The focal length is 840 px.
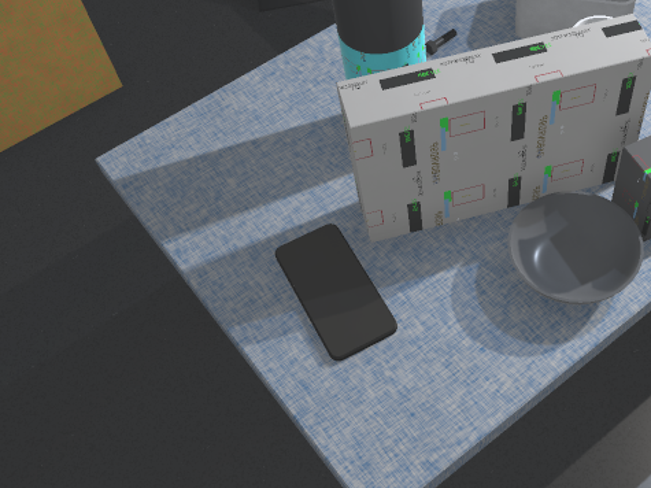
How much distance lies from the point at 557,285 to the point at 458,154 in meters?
0.167

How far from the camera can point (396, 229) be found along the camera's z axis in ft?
2.865

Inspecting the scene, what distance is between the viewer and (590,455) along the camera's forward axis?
59.81 inches

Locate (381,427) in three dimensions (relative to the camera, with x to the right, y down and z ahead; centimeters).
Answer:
(5.2, 16.8, 76.7)

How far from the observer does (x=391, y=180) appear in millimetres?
806

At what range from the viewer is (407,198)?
2.735ft

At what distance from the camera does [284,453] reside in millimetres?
1622

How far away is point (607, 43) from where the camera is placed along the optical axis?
751mm

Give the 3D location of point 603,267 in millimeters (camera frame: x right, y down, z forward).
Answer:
(281, 24, 819)

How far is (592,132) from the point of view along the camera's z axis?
80.7cm

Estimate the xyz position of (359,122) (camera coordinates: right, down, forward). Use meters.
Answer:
(0.031, -0.107, 0.738)

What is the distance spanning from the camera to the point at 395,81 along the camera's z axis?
761 millimetres

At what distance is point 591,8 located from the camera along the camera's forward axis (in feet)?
3.128
